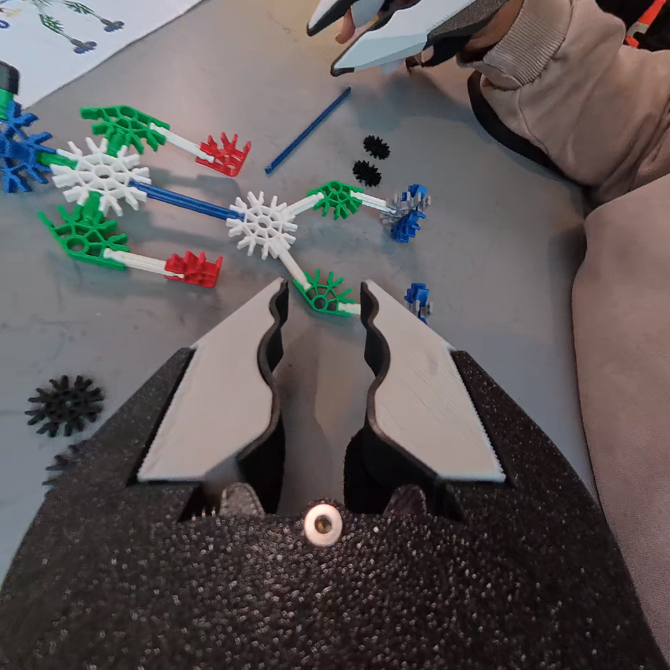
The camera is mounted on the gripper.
Give the depth of the beige sleeve at 571,97 relative to the camera. Use a full sentence.
Along the camera's viewing axis, the beige sleeve at 571,97 is 11.9 inches out.

How far does the white snowflake connector at 262,223 sit from the beige sleeve at 571,97? Use a full sentence.
The estimated distance from the white snowflake connector at 262,223 to the beige sleeve at 571,97 is 13.2 inches.

Depth-wise, which is further back, the white snowflake connector at 262,223 or pixel 616,370? Use a full sentence.
Comparing pixel 616,370 and the white snowflake connector at 262,223, the more distant object is pixel 616,370.

Give me the range from the camera to pixel 281,101. Use a full sentence.
Pixel 281,101 lies at roughly 9.2 inches from the camera.

Estimate the depth separation of pixel 250,327 relative to pixel 527,567. Use a full sentence.
Depth-wise, pixel 250,327 exceeds pixel 527,567 by 2.0 inches.

